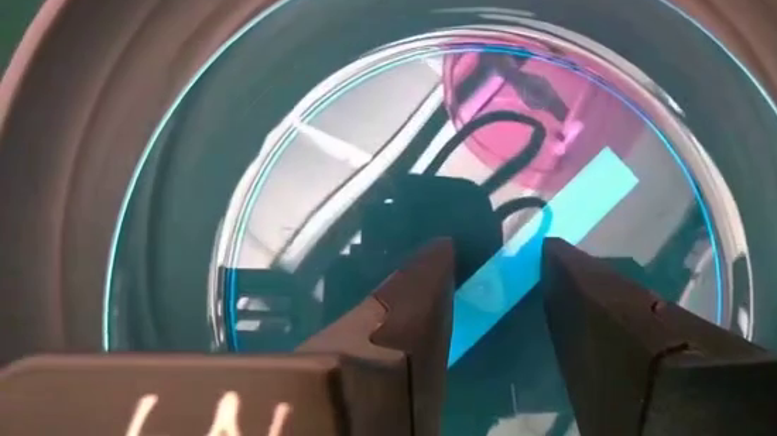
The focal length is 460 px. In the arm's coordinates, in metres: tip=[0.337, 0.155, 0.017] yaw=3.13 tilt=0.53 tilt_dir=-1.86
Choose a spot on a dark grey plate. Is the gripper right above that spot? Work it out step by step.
Dark grey plate: pixel (85, 98)
Going straight down, the gripper lands at: (494, 266)
Error right in the image ~ -0.097 m
Error up in the image ~ 0.039 m
Image right, in the arm's axes = (cos(yaw), sin(yaw)) = (cos(3.13), sin(3.13)) = (-1.000, 0.012)
Image up, in the arm's axes = (-sin(yaw), cos(yaw)) = (-0.012, -1.000)
Move = error right * image right + error up * image up = -0.097 * (-1.000, 0.012) + 0.039 * (-0.012, -1.000) = (0.097, -0.040) m
New position = tip + move = (0.337, 0.155) + (0.097, -0.040) = (0.434, 0.115) m
Length of the move = sqrt(0.097**2 + (-0.040)**2) = 0.105 m
Lined up (within 0.02 m)? 0.105 >= 0.02, so no
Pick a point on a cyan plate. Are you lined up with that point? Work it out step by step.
Cyan plate: pixel (283, 182)
Going straight down, the gripper lands at: (494, 266)
Error right in the image ~ -0.053 m
Error up in the image ~ 0.021 m
Image right, in the arm's axes = (cos(yaw), sin(yaw)) = (cos(3.13), sin(3.13)) = (-1.000, 0.012)
Image up, in the arm's axes = (-sin(yaw), cos(yaw)) = (-0.012, -1.000)
Move = error right * image right + error up * image up = -0.053 * (-1.000, 0.012) + 0.021 * (-0.012, -1.000) = (0.053, -0.022) m
New position = tip + move = (0.337, 0.155) + (0.053, -0.022) = (0.390, 0.133) m
Length of the move = sqrt(0.053**2 + (-0.022)**2) = 0.057 m
Lined up (within 0.02 m)? 0.057 >= 0.02, so no
